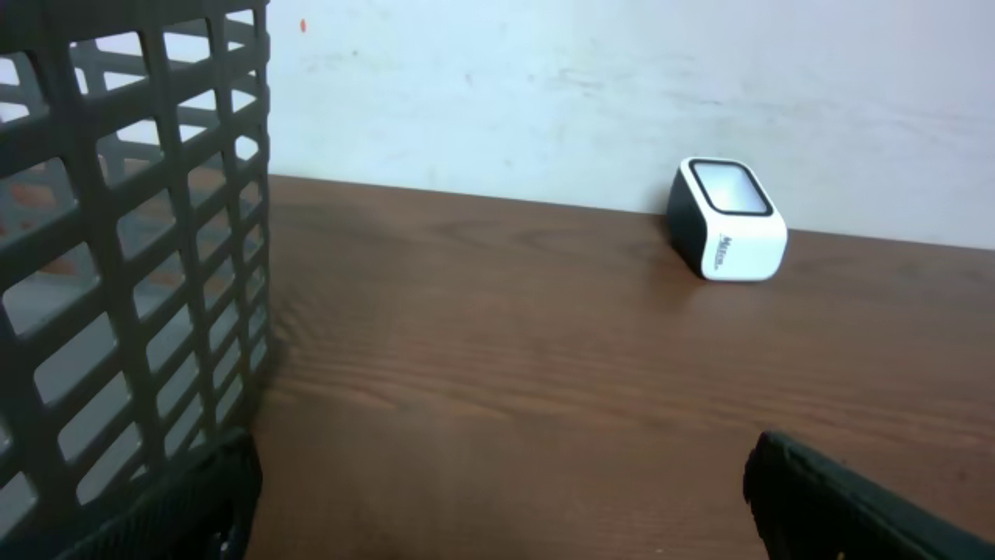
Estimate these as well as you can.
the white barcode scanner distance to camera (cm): 47.8
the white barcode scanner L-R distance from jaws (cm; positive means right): 21.1
